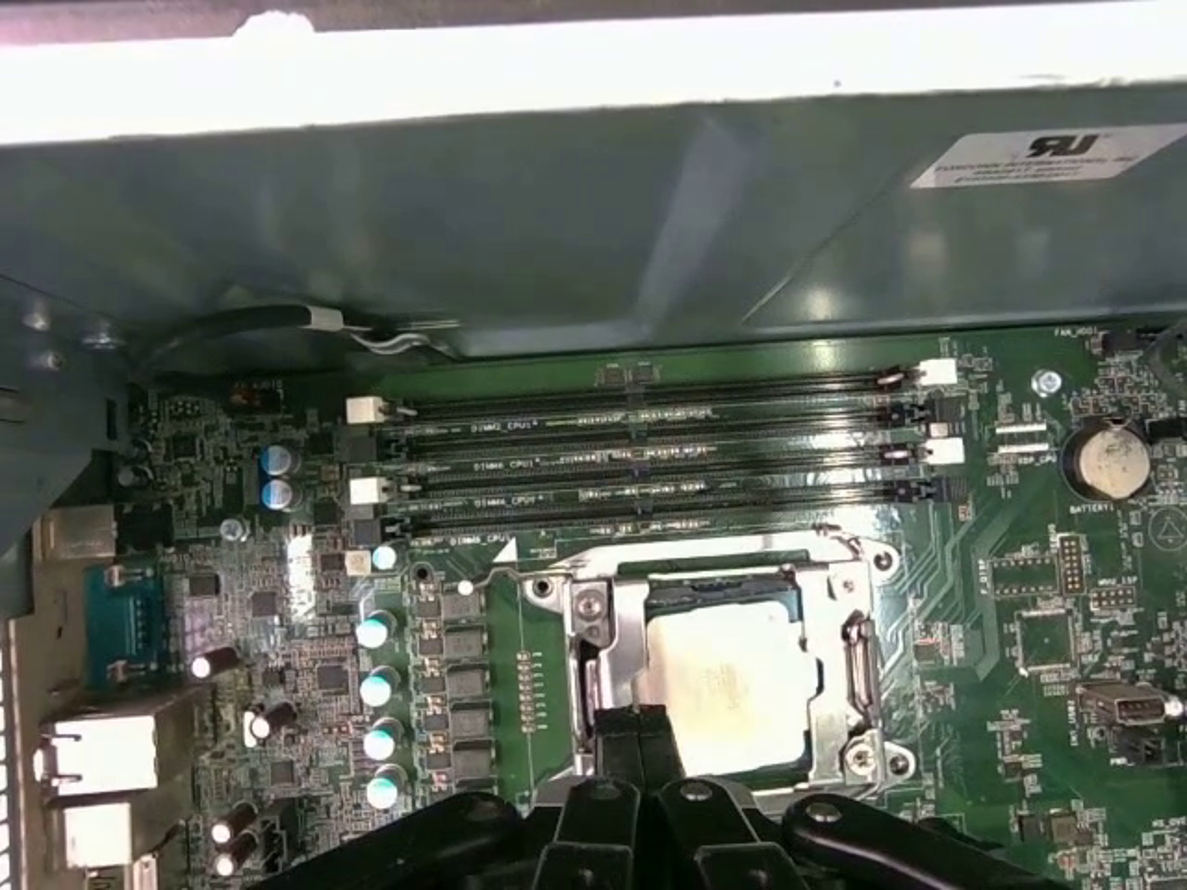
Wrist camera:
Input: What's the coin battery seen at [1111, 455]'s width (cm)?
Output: 2.4cm
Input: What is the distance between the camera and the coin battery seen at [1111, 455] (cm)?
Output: 20.1cm
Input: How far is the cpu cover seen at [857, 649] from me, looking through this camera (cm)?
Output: 19.7cm
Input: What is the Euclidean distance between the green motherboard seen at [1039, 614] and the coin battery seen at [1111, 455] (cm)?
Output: 4.8cm
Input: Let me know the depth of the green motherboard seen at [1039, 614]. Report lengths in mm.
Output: 205mm
